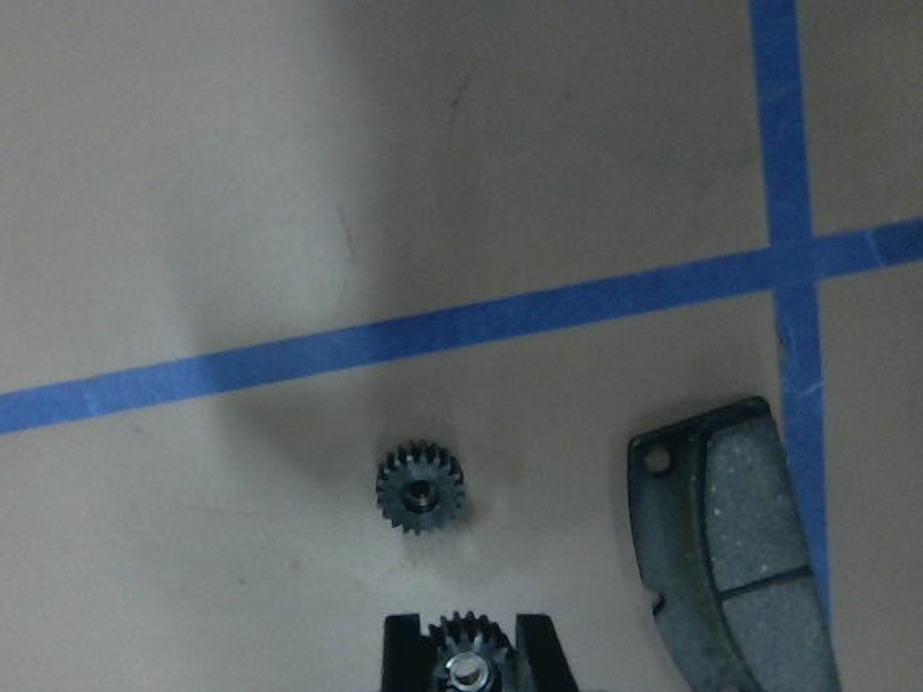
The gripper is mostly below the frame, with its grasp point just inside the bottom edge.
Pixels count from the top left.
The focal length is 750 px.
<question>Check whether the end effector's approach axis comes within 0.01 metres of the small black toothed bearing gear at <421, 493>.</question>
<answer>no</answer>
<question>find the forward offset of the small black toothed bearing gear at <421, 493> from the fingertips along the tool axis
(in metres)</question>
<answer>0.028 metres</answer>
